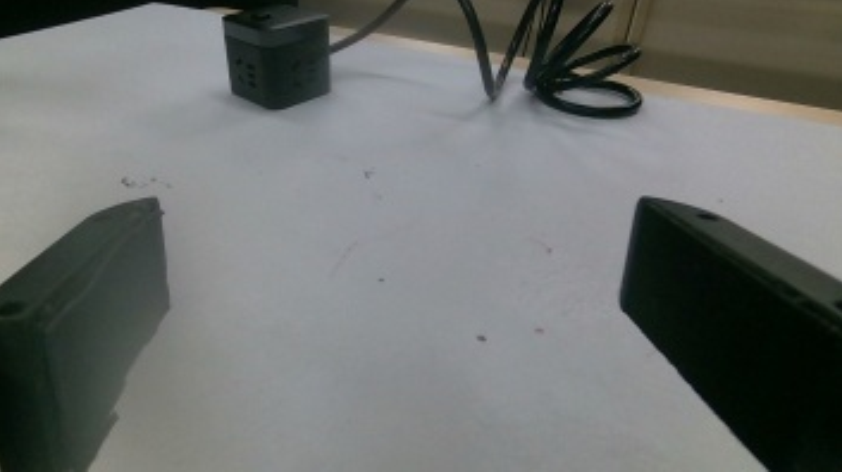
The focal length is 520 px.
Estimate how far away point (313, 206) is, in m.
0.260
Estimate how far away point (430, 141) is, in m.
0.320
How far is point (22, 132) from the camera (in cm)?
33.6
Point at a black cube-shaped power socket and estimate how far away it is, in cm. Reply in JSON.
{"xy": [275, 36], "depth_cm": 33.9}
